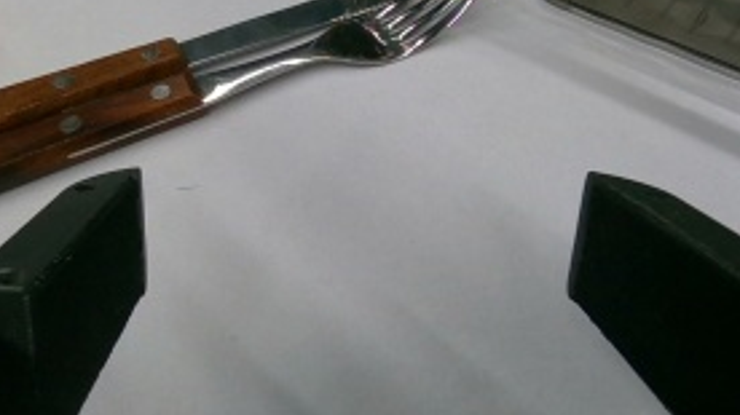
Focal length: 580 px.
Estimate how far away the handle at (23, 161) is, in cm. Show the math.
Real size ≈ 1.5 cm
Endpoints: (12, 130), (30, 180)
Size in pixels = sqrt((30 - 12)^2 + (180 - 130)^2) = 53 px
Depth = focal length * real size / size in pixels = 580 * 1.5 / 53 = 16.4 cm
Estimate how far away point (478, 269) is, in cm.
13.6
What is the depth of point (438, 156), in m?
0.16
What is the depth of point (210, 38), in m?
0.19
